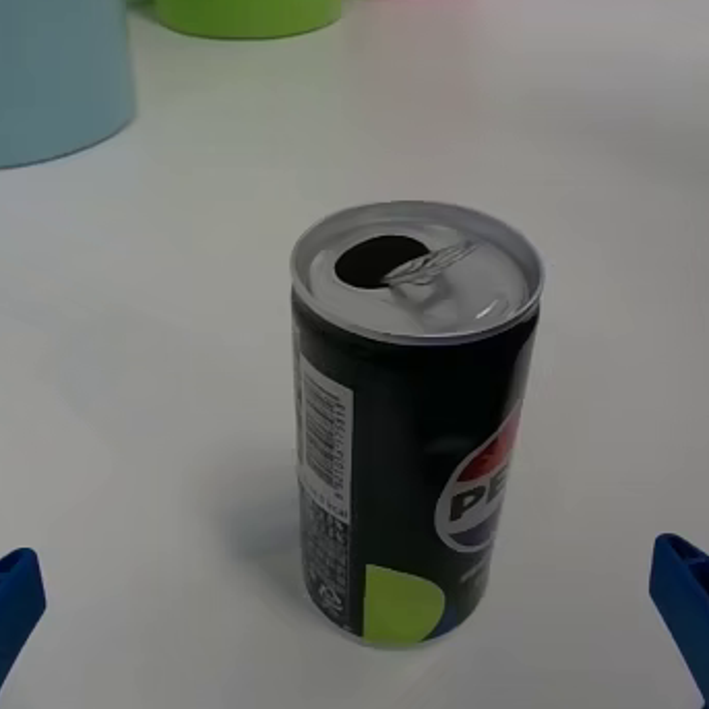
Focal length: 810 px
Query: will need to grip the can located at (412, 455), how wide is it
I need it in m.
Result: 0.049
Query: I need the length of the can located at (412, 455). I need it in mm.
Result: 114
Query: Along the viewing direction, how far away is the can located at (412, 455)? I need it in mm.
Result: 169
